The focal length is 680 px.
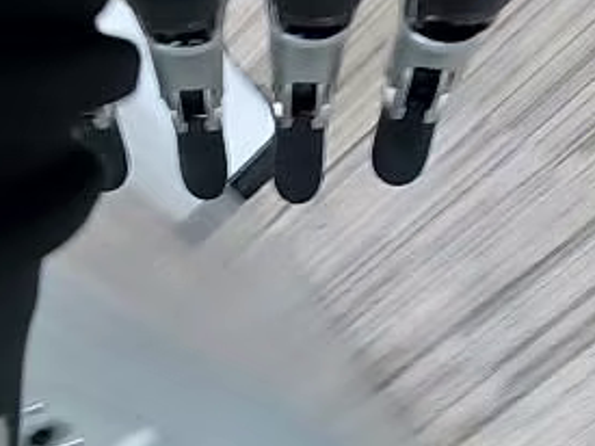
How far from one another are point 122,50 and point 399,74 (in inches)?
4.02

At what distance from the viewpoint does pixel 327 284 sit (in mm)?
778

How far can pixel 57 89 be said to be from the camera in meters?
0.063

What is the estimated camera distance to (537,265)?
0.693 metres

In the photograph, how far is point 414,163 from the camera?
0.195 metres

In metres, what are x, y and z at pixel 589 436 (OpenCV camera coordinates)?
(0.249, 0.183, 0.586)

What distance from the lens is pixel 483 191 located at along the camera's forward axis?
0.745m

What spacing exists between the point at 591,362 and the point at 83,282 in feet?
1.646

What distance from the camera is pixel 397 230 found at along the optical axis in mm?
769

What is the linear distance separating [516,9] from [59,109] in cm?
81.7

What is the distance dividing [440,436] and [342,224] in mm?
270

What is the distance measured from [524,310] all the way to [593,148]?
176 mm

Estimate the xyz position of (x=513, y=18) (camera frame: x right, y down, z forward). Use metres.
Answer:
(0.229, -0.214, 0.809)

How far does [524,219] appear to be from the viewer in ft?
2.354

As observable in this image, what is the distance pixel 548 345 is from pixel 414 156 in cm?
51.6

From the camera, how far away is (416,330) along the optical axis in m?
0.710

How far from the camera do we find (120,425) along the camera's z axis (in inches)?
12.43

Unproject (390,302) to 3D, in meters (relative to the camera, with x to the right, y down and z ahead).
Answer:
(0.099, 0.085, 0.740)
